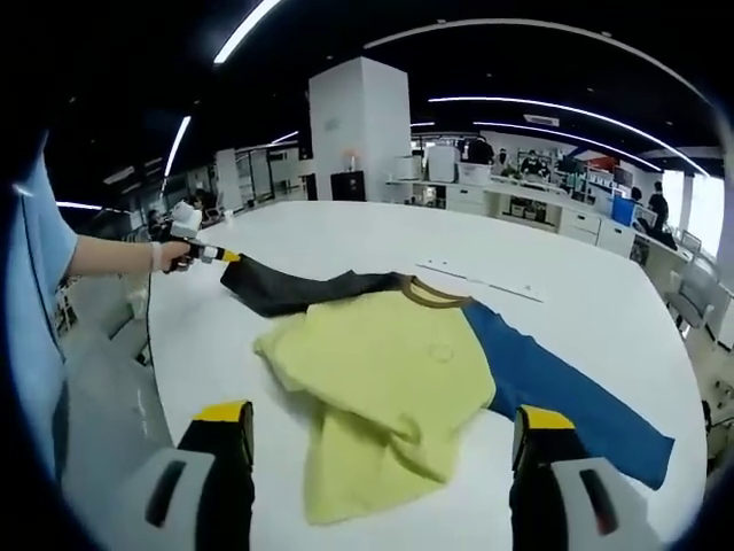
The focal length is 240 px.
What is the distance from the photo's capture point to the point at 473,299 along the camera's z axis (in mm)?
405

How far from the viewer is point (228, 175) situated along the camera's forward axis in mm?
4750

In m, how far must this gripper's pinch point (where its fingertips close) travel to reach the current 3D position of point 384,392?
0.143

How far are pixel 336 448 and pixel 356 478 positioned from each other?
35 millimetres

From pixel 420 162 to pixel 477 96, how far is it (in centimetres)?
284.9

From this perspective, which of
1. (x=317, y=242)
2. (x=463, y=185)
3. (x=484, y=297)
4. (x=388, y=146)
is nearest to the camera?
(x=484, y=297)

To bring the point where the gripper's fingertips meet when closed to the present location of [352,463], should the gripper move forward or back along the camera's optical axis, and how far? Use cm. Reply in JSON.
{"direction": "forward", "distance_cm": 5.7}

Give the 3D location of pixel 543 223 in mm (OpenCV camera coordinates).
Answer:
(3023, -1303, 3603)

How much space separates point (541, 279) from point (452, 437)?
44.1 cm

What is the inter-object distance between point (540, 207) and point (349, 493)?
5.001 m

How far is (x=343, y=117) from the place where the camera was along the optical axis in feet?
7.797

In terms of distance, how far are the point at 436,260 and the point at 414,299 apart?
0.196m

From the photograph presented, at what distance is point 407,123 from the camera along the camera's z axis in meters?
2.773

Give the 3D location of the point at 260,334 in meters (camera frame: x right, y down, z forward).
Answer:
(-0.195, 0.067, 0.361)

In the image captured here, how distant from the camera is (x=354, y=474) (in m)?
0.175

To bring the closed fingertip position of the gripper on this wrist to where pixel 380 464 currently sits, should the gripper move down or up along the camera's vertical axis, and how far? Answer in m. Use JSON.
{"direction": "down", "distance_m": 0.102}

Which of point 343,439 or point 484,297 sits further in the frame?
point 484,297

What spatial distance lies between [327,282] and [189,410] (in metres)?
0.359

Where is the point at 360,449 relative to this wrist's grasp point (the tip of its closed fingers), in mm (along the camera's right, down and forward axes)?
(-29, 95, 71)

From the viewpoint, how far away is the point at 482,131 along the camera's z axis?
16.671 ft

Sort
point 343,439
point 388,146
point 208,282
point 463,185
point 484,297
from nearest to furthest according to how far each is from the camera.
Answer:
point 343,439 < point 484,297 < point 208,282 < point 463,185 < point 388,146

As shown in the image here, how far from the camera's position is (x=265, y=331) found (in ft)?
1.213

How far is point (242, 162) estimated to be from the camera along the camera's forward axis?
4875 mm

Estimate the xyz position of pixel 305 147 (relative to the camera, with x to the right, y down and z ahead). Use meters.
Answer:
(-1.119, -2.217, 3.066)

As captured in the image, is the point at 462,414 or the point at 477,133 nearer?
the point at 462,414

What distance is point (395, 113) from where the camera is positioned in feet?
8.305

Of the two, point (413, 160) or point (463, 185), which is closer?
point (463, 185)
